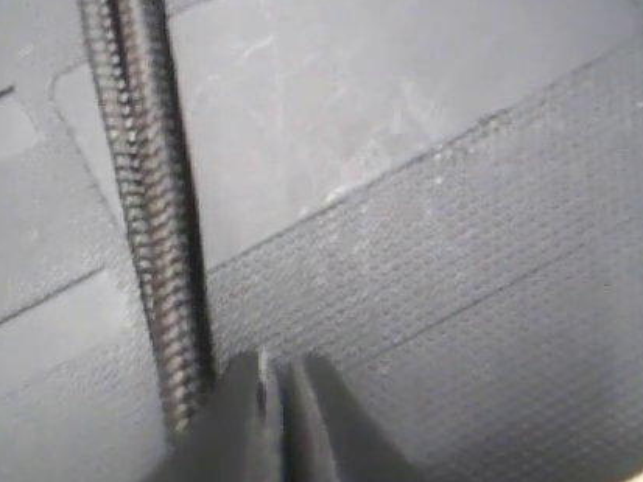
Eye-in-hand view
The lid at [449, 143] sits 5 in from the camera.
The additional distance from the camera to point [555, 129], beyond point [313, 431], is 2 in.
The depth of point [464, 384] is 5 in.
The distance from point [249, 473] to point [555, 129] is 3 in.
